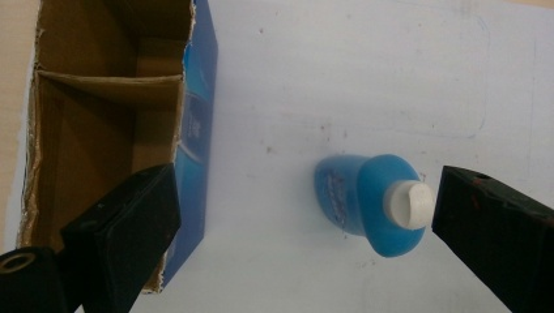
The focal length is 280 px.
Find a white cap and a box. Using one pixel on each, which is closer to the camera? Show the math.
White cap: pixel (408, 204), depth ~ 18.4 cm
Box: pixel (122, 97), depth ~ 25.4 cm
Comparison: 18.4 < 25.4
Answer: white cap
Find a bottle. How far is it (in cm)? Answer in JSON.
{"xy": [375, 200], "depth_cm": 21.2}
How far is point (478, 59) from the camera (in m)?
0.375
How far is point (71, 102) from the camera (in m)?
0.215
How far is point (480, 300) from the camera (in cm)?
38.0
